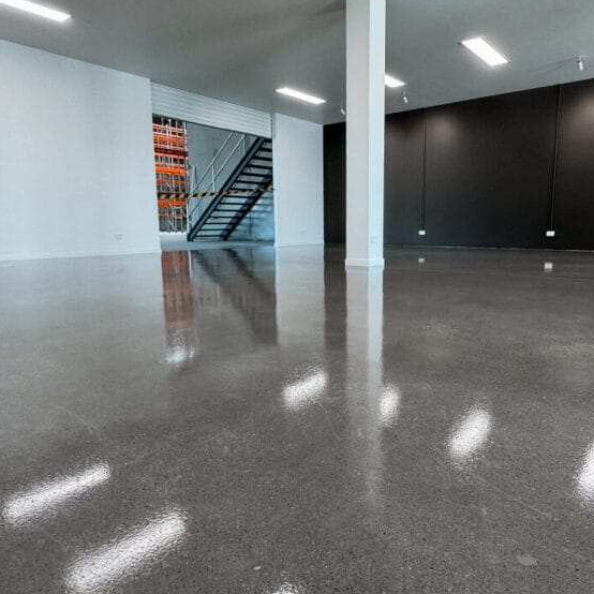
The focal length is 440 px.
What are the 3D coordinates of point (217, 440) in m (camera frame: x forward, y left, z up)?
(1.14, 0.19, -0.36)

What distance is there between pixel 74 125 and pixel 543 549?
8.89 meters

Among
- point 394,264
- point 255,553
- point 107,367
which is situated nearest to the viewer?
point 255,553

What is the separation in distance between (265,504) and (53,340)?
5.74 feet

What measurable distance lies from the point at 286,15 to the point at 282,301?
4.52 m

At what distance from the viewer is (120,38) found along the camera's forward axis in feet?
22.0

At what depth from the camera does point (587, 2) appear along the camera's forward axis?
5236mm

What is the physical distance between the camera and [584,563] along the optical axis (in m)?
0.65

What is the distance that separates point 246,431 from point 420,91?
9.67 m

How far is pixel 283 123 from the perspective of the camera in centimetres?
1149

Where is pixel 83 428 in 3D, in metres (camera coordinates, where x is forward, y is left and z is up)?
(1.25, 0.56, -0.35)

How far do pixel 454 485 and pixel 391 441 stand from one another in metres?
0.22

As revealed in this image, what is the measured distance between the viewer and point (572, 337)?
6.60ft

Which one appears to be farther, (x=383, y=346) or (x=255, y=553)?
(x=383, y=346)

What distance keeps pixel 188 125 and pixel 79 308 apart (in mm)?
14421

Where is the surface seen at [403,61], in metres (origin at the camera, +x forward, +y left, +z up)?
(7.45, -1.85, 4.05)

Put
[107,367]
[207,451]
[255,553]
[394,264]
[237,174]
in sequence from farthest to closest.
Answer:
[237,174] > [394,264] > [107,367] > [207,451] > [255,553]

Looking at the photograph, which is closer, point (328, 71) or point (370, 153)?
point (370, 153)

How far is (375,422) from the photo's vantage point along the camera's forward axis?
1.19 meters

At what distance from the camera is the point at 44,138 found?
757 centimetres

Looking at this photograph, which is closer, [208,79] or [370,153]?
[370,153]

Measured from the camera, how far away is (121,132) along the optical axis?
840 centimetres

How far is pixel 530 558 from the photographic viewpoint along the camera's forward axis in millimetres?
674
